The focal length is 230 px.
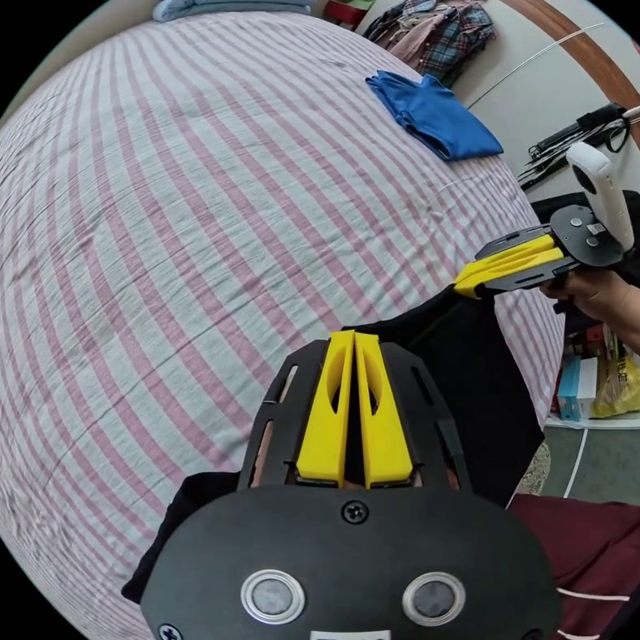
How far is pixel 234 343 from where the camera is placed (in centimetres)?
15.7

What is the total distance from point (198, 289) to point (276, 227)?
80 mm

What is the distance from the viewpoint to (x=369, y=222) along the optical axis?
0.215 meters

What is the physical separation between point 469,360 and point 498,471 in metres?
0.163

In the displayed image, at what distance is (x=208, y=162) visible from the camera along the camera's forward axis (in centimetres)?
17.7

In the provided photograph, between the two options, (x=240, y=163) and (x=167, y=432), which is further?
(x=240, y=163)

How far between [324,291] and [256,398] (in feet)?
0.320

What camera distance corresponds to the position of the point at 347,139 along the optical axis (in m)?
0.234

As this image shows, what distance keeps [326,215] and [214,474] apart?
0.226 metres

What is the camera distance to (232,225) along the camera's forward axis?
17.4 centimetres

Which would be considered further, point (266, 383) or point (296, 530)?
point (266, 383)

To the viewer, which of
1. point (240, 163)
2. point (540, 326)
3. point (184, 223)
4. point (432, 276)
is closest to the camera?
point (184, 223)

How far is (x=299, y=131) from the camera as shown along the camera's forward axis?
21.6 cm

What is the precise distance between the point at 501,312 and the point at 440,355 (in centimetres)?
16.0

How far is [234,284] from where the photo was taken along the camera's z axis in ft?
0.544

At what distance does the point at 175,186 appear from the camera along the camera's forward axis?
0.164 m

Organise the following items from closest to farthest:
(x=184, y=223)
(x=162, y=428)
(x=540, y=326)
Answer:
(x=162, y=428)
(x=184, y=223)
(x=540, y=326)

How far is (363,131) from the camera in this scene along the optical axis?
0.812ft

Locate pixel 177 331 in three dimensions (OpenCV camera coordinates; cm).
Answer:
(-10.2, 0.7, 14.7)

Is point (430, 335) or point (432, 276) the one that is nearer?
point (430, 335)

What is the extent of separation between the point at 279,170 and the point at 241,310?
0.143 m

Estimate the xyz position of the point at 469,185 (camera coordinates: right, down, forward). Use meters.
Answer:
(0.244, -0.234, 0.295)

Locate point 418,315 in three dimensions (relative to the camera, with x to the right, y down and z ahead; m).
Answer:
(0.088, -0.005, 0.191)
